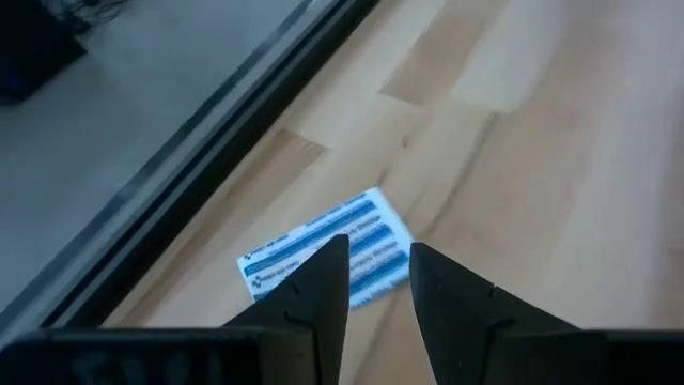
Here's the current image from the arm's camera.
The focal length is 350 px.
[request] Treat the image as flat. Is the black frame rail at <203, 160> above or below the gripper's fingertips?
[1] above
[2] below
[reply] 1
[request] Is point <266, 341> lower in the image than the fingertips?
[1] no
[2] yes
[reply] 2
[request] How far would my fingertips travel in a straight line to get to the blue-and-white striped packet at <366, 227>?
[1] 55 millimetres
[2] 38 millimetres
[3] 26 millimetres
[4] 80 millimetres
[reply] 4
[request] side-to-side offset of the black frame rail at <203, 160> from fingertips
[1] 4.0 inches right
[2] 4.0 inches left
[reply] 2
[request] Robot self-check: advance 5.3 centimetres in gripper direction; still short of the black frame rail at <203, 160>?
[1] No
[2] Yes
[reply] 2
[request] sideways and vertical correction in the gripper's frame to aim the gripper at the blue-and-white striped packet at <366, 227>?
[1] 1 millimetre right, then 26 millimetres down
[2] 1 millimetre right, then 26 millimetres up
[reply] 1
